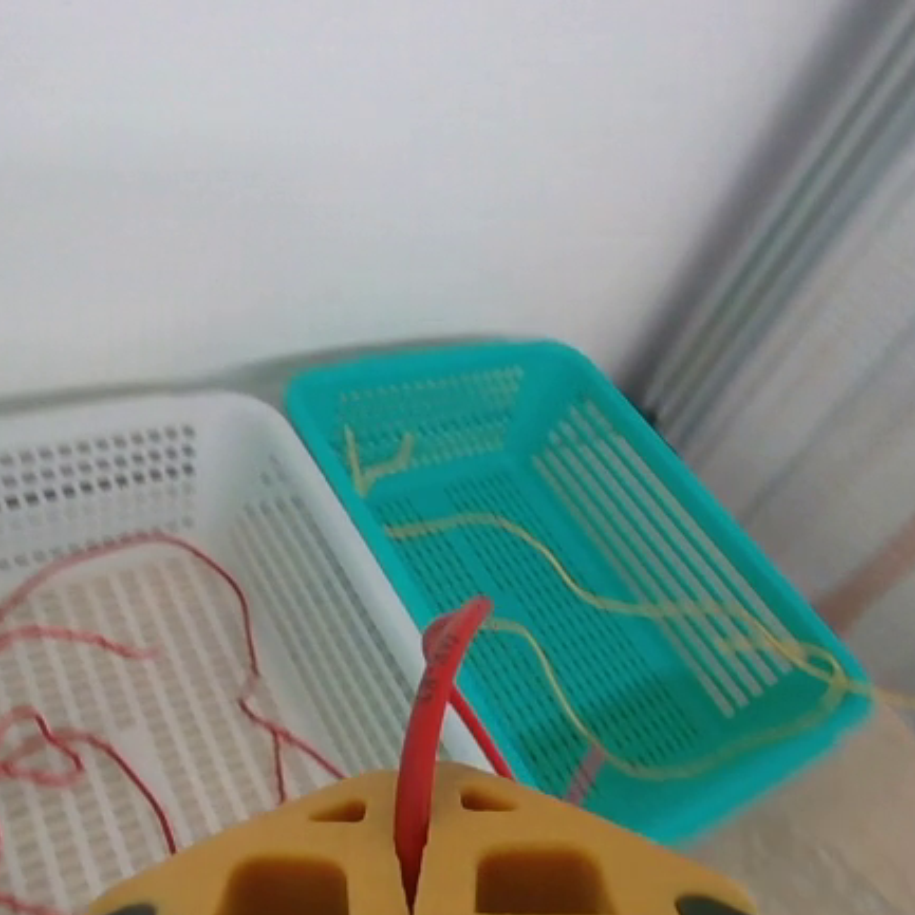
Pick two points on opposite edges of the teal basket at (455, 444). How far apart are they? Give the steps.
Physical size ~ 35.9 cm
Edges: (370, 357), (754, 796)
Size in pixels = sqrt((754 - 370)**2 + (796 - 357)**2) = 583 px
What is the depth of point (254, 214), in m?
0.512
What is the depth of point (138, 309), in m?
0.526
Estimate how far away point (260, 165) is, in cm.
48.8
